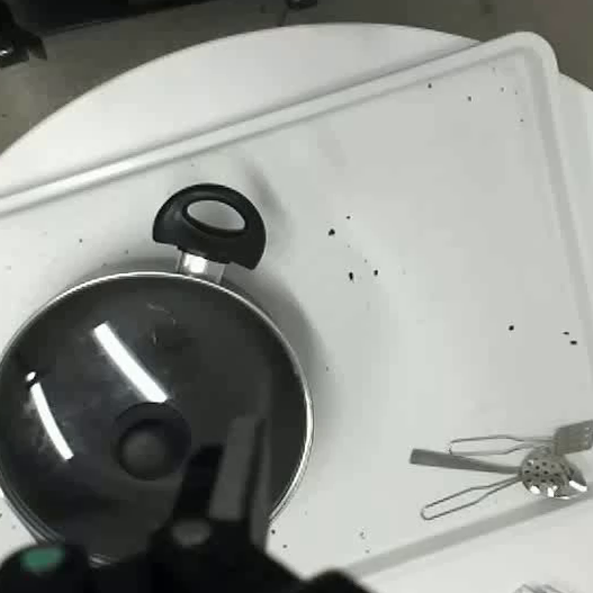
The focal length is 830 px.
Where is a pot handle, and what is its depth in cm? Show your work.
Position in the image: (217, 244)
Edges: (163, 204), (264, 239)
Size in pixels = √((264 − 163)² + (239 − 204)²) = 107 px
Real size ≈ 8.1 cm
Depth = focal length × real size ÷ size in pixels = 830 × 8.1 ÷ 107 = 62.8 cm
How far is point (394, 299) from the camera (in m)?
0.748
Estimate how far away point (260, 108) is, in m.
0.689
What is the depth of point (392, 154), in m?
0.712
